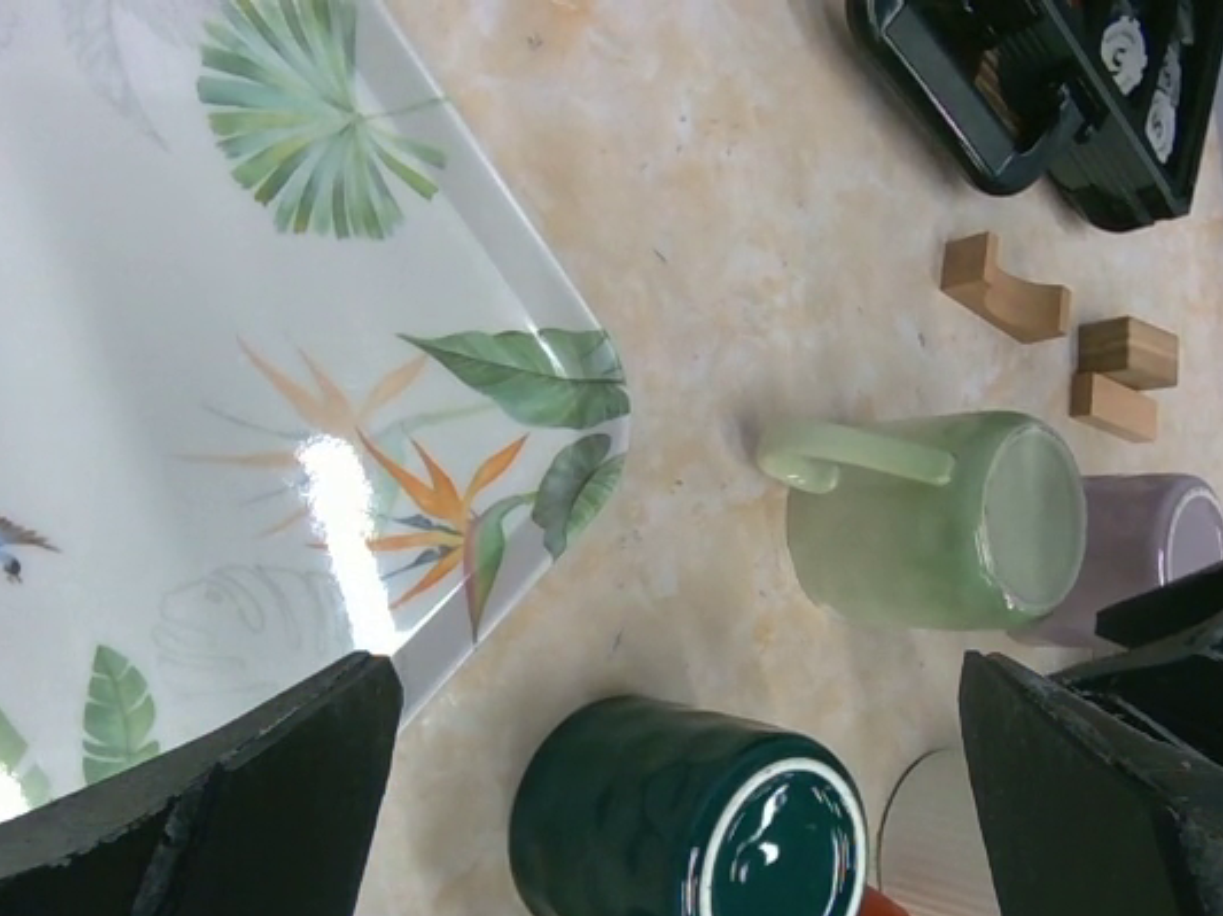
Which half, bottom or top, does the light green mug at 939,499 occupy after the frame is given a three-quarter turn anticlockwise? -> bottom
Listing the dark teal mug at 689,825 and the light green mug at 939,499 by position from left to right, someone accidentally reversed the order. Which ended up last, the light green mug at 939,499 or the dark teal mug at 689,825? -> the dark teal mug
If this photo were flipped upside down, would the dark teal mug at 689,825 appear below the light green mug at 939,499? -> no
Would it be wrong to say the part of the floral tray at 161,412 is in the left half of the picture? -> no
